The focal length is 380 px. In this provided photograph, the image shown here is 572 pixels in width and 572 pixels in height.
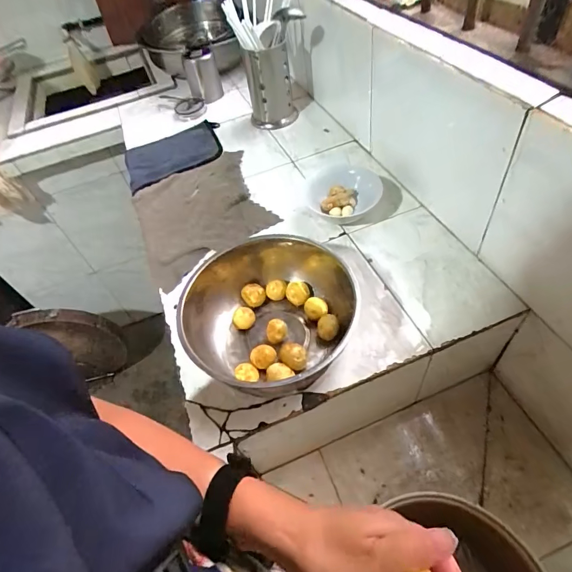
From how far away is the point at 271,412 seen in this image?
1.577 feet

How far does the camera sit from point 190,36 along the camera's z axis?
3.553 ft

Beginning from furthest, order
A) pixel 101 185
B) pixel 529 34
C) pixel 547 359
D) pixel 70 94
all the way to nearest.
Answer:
1. pixel 70 94
2. pixel 101 185
3. pixel 547 359
4. pixel 529 34

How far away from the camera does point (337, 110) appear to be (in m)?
0.882

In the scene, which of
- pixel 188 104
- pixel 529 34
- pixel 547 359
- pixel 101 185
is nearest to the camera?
pixel 529 34

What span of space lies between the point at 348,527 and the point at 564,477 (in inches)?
19.43

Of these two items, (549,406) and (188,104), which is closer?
(549,406)

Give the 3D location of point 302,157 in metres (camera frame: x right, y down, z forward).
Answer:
(0.036, -0.279, 0.822)

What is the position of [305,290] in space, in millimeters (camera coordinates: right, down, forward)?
(28, 6, 564)

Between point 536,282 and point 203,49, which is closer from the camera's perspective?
point 536,282

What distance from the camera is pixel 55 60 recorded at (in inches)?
44.82

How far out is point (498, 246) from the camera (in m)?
0.548

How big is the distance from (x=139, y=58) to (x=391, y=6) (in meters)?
0.805

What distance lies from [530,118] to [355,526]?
432mm

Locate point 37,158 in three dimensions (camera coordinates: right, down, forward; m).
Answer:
(-0.607, -0.312, 0.928)

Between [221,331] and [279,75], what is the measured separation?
0.616 metres

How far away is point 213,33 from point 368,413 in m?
1.169

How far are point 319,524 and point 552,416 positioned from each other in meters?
0.490

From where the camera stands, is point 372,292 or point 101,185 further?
point 101,185

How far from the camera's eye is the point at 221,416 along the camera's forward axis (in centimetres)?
48.4

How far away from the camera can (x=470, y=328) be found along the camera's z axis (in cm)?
51.3

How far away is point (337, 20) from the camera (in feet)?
2.316

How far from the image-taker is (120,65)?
118.7 cm
